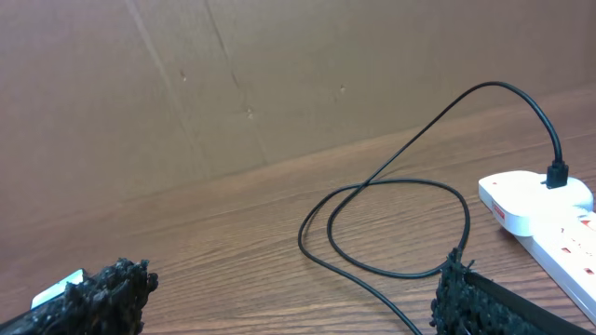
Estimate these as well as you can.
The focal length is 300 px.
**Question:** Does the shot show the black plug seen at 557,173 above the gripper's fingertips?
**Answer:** Yes.

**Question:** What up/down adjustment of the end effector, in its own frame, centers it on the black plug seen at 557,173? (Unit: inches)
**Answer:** For the arm to point straight at the black plug seen at 557,173, its up/down shift in the gripper's own frame is 1.7 inches down.

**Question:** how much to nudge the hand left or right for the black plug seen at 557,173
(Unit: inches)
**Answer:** Just about 8.9 inches to the right.

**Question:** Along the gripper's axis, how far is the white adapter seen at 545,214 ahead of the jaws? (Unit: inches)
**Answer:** 5.8 inches.

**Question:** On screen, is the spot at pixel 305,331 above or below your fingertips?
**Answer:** In the 2D image, the spot at pixel 305,331 is below the fingertips.

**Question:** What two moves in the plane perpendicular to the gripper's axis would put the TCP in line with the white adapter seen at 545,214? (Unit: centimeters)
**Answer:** It's 21.6 centimeters to the right and 7.4 centimeters down.

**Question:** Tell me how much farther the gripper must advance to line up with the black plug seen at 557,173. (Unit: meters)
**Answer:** Estimated 0.163 meters.

